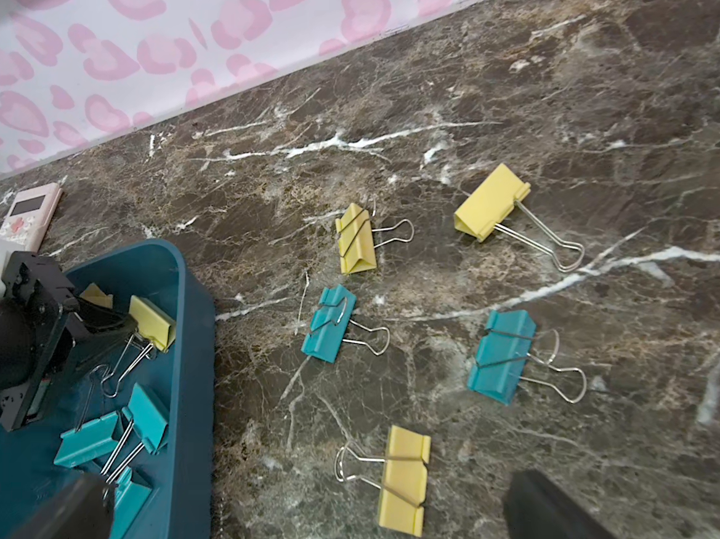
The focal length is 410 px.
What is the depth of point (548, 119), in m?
0.33
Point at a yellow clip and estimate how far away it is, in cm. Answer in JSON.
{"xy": [501, 190], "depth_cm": 29.9}
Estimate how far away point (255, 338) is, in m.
0.34
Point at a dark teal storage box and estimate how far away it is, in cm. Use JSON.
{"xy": [29, 447], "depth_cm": 32.3}
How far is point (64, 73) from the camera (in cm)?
54.5
